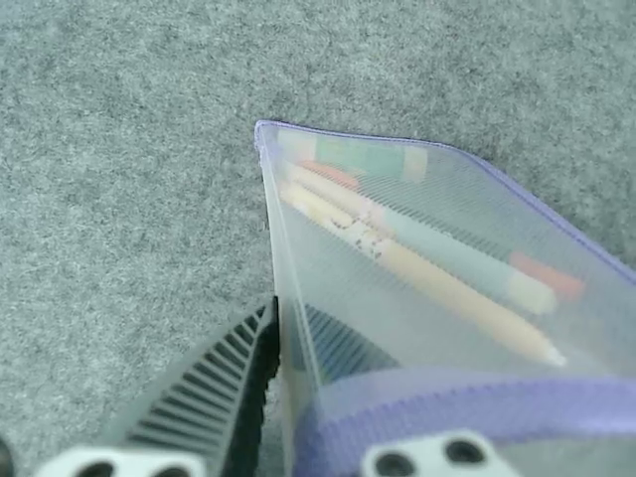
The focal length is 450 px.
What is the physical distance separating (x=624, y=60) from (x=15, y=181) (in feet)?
1.243

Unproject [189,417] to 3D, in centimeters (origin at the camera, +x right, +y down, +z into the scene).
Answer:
(-2.4, 3.3, 8.4)

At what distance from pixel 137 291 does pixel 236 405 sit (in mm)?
182

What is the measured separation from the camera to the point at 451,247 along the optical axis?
214mm

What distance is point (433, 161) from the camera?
265 millimetres

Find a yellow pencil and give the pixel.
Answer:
[437,288]

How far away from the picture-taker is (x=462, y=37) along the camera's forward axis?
11.04 inches

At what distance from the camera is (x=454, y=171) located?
0.867 feet

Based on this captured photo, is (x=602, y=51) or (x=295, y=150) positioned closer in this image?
(x=295, y=150)

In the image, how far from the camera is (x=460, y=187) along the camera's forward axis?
0.833ft

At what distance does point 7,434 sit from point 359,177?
23.5 centimetres

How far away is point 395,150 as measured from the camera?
0.866 feet

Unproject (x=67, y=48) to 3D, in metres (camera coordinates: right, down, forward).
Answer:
(-0.139, -0.106, 0.250)

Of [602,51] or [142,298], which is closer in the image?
[142,298]

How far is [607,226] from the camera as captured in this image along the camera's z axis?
28.7cm

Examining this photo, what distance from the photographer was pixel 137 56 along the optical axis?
0.255 metres

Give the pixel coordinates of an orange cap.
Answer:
(551, 277)

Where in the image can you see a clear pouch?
(417,249)

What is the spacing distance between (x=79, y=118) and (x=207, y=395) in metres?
0.217
